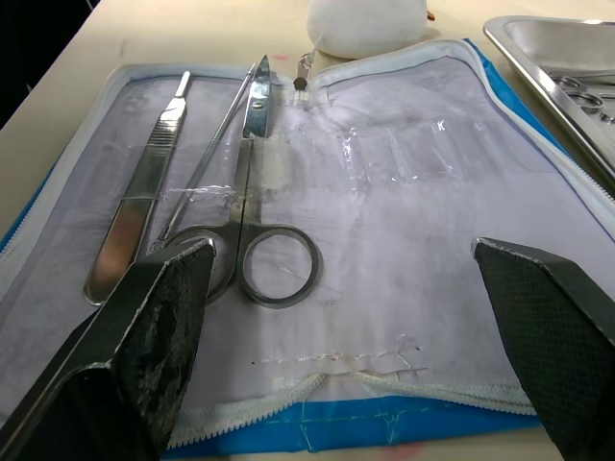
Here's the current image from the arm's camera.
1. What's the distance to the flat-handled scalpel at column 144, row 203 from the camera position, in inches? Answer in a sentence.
The range from the camera to the flat-handled scalpel at column 144, row 203 is 4.4in.
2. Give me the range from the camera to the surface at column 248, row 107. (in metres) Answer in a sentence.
The surface at column 248, row 107 is at a depth of 0.145m.
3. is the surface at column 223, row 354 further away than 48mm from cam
Yes.
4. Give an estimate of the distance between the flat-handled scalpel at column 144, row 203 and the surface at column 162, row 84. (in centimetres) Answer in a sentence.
Measured point to point, the flat-handled scalpel at column 144, row 203 and the surface at column 162, row 84 are 7.2cm apart.
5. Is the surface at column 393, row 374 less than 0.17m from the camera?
Yes.
